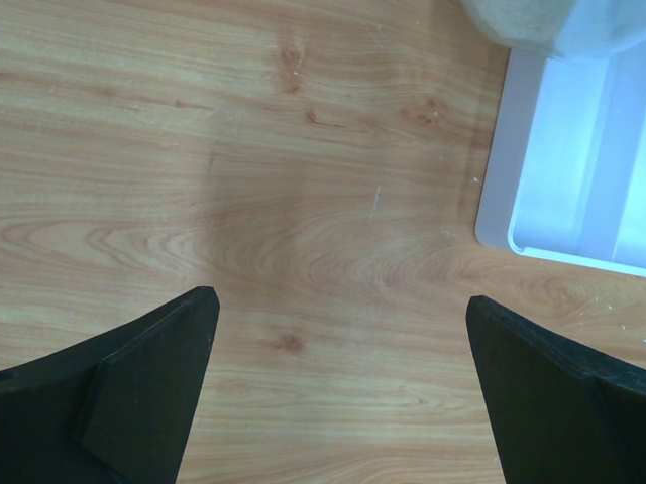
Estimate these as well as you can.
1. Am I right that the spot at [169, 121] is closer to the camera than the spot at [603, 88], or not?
yep
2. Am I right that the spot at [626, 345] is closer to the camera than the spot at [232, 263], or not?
nope
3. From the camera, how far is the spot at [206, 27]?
The distance from the camera to the spot at [206, 27] is 25.0 centimeters.
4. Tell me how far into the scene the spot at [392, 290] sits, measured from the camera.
The z-distance from the camera to the spot at [392, 290] is 28.5 centimeters.
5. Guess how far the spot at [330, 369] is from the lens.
The range from the camera to the spot at [330, 369] is 28.4 centimeters.
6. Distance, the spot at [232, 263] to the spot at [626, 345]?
The segment joining the spot at [232, 263] and the spot at [626, 345] has a length of 30.0 centimeters.
